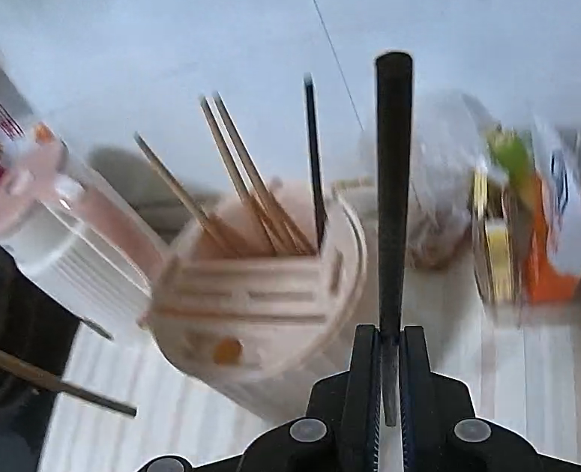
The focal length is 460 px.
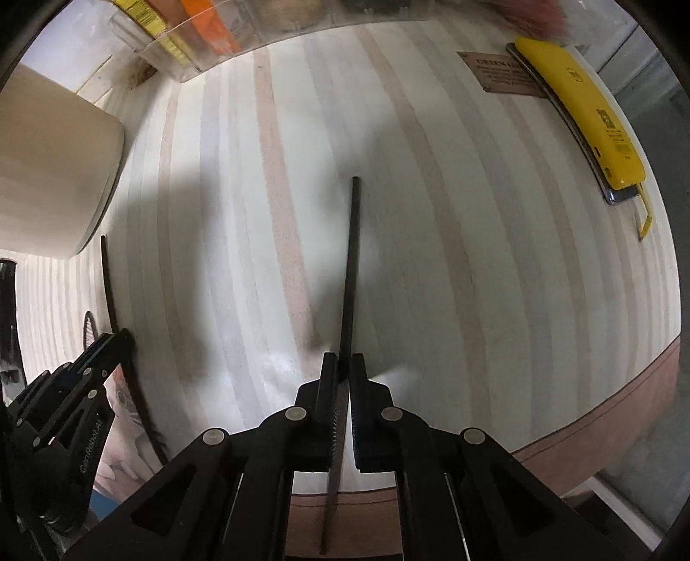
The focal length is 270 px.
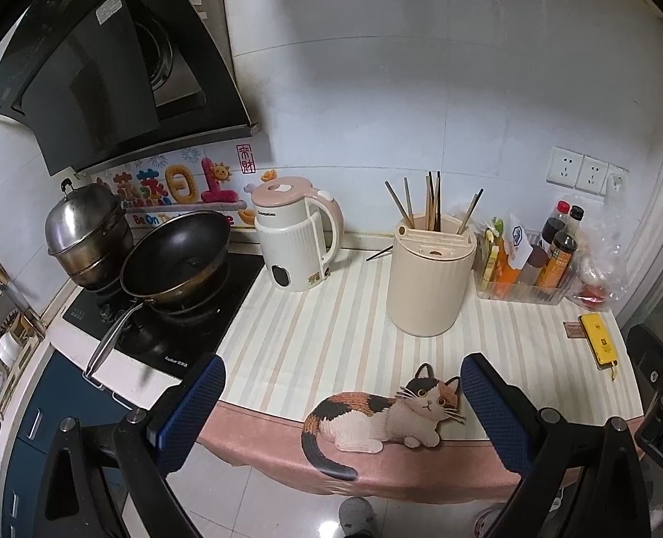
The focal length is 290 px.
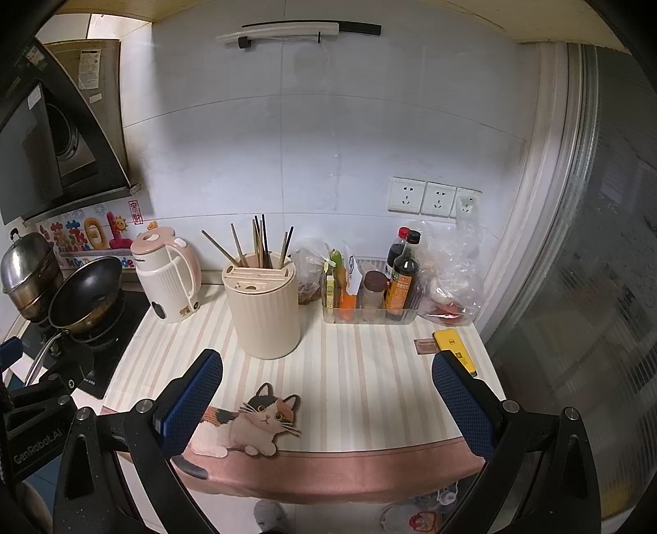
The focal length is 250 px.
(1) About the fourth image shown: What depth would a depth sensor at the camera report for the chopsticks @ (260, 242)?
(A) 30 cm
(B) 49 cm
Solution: B
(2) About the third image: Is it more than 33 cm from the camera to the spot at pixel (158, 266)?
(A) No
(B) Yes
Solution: B
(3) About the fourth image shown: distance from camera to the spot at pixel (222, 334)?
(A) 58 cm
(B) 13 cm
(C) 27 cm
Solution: A
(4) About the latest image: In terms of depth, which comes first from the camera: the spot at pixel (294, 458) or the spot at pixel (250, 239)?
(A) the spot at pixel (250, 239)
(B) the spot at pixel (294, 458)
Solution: B
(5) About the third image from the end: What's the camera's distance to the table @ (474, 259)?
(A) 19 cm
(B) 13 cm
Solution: B
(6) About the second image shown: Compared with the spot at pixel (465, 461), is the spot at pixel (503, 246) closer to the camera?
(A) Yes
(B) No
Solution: B
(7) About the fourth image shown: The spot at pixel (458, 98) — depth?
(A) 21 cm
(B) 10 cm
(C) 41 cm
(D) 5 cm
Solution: C
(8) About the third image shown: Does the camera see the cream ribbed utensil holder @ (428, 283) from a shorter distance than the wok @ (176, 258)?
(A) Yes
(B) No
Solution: A
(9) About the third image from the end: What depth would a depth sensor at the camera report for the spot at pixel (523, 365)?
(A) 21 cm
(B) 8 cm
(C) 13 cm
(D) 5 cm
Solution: C
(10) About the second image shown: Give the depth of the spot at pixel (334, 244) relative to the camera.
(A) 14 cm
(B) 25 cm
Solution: A
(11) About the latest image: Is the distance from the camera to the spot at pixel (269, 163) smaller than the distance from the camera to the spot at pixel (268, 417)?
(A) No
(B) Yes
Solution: A
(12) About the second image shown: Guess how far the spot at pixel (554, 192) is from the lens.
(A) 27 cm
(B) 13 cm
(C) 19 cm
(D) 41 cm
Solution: B
